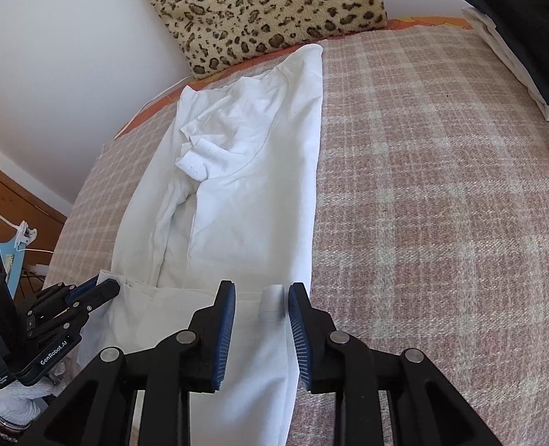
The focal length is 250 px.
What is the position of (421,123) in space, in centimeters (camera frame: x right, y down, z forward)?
(10.2, -6.8, 14.3)

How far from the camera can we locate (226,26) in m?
0.313

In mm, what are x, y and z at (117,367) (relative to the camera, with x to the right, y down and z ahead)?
(-44, 42, 53)

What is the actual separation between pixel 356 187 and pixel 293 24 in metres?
0.293

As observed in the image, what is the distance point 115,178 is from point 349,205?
347 millimetres

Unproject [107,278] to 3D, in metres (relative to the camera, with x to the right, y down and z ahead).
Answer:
(-0.149, 0.050, 0.188)

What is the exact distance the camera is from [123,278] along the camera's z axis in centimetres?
18.7

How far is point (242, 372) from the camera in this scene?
96mm

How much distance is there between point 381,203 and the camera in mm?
140

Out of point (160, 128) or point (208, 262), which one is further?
point (160, 128)

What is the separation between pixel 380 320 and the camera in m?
0.111

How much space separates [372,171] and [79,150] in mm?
1123

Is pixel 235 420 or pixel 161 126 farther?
pixel 161 126

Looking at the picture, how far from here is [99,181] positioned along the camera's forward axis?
0.388 m

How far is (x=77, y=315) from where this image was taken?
5.69 inches

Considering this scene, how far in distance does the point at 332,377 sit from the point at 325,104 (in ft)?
0.651

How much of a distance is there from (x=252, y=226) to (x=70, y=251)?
33.4 centimetres

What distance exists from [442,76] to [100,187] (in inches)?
19.34

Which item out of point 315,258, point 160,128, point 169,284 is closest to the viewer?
point 315,258

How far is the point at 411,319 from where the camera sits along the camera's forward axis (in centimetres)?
10.4

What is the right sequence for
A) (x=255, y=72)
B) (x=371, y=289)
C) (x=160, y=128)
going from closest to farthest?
(x=371, y=289)
(x=255, y=72)
(x=160, y=128)

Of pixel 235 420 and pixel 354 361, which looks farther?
pixel 235 420

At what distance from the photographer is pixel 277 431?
81mm
